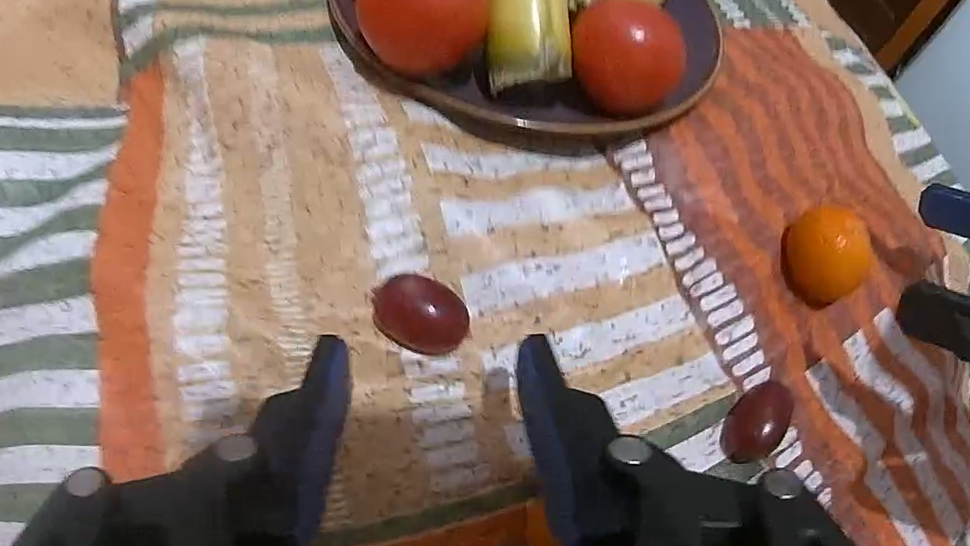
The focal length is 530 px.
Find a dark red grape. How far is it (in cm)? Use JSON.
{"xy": [420, 311], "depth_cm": 14.3}
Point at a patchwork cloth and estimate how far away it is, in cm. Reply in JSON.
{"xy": [7, 221], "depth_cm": 14.9}
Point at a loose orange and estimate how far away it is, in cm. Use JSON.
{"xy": [825, 254], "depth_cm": 15.2}
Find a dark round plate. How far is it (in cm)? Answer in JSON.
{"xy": [700, 66], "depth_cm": 20.8}
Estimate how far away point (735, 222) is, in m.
0.181
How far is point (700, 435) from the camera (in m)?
0.137
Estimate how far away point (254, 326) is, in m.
0.147
